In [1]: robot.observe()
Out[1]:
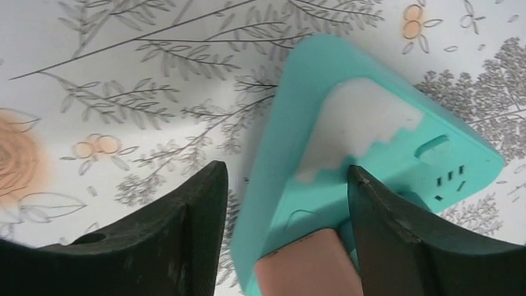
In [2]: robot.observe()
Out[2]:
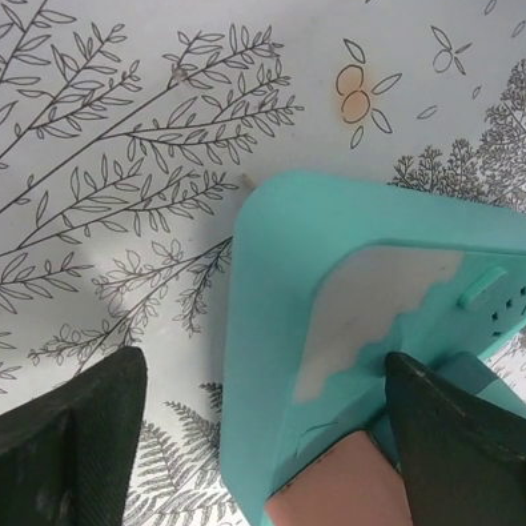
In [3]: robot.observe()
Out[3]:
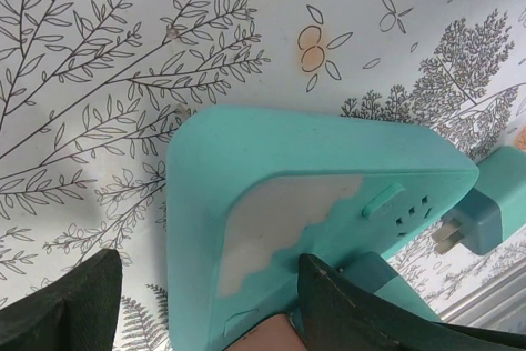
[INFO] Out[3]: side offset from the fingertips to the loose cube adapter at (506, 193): right: 15 centimeters
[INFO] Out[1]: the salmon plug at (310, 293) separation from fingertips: 5 centimeters
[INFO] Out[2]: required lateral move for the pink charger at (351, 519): right
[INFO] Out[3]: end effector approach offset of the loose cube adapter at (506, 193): 6 centimeters
